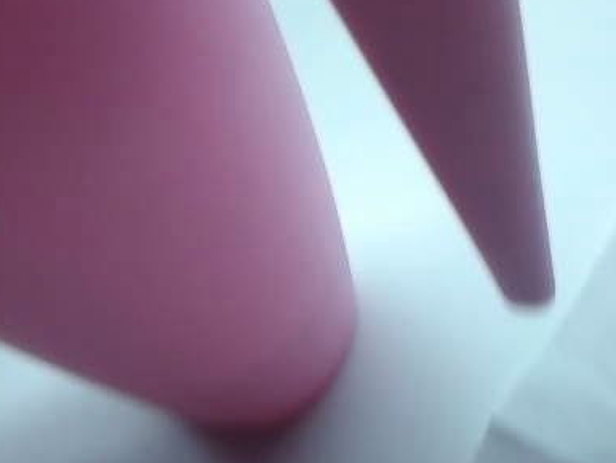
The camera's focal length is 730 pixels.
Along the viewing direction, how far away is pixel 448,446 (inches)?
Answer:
About 8.1 inches.
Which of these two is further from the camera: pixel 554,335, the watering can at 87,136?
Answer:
Pixel 554,335.
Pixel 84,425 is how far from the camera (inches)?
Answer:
About 10.9 inches.
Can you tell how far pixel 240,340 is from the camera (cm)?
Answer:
About 18.4 centimetres.
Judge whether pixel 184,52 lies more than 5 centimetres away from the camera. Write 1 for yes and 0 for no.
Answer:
1
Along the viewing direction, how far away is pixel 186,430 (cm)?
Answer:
About 25.3 centimetres.
